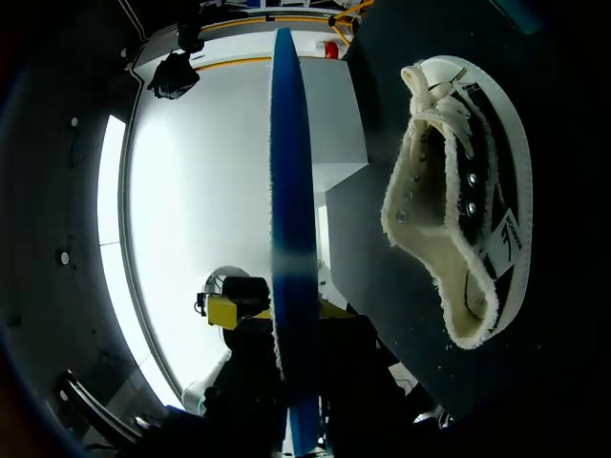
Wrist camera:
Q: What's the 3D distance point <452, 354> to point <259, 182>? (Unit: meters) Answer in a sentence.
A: As the crow flies, point <452, 354> to point <259, 182> is 1.56 metres.
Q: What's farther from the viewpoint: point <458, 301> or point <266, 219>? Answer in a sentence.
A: Ranking point <458, 301> and point <266, 219> by depth, the farther comes out as point <266, 219>.
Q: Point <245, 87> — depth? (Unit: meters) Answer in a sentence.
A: Along the camera's viewing axis, point <245, 87> is 1.44 metres out.
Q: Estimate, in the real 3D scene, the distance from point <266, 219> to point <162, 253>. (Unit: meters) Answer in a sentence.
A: The direct distance between point <266, 219> and point <162, 253> works out to 1.03 metres.
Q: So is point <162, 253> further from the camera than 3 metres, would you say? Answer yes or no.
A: No
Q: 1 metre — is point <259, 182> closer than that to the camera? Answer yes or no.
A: No
